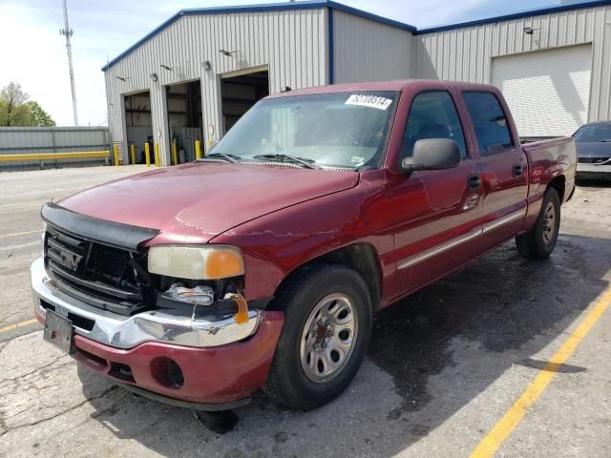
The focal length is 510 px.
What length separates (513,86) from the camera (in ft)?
57.0

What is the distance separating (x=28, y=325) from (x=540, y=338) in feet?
13.2

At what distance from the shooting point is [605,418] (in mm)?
2707

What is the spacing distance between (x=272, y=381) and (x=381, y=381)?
881 mm

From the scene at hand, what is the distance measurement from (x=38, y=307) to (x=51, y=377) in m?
0.62

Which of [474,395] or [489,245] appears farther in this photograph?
[489,245]

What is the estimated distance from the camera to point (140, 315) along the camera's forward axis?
7.69ft

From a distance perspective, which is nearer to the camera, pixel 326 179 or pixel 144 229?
pixel 144 229

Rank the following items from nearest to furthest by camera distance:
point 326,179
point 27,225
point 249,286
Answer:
point 249,286
point 326,179
point 27,225

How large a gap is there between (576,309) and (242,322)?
10.8 feet

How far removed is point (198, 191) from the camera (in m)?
2.84

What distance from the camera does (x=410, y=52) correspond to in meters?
19.2

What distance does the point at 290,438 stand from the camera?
2594 mm

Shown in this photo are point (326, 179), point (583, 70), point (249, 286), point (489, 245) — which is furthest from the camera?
point (583, 70)

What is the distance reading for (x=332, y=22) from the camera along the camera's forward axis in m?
15.7

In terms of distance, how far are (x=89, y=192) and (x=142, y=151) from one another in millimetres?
29015

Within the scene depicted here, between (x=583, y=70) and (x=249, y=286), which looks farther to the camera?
(x=583, y=70)

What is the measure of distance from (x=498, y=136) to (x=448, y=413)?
2755 mm

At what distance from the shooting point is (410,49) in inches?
754

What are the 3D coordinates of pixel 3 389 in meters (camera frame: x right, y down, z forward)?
(-1.87, 1.00, 3.14)

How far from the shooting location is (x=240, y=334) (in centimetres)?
229

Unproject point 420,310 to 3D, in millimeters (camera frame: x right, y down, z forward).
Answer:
(982, 697, 4320)

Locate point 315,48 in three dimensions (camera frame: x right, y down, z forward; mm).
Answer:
(315, -5676, 15883)
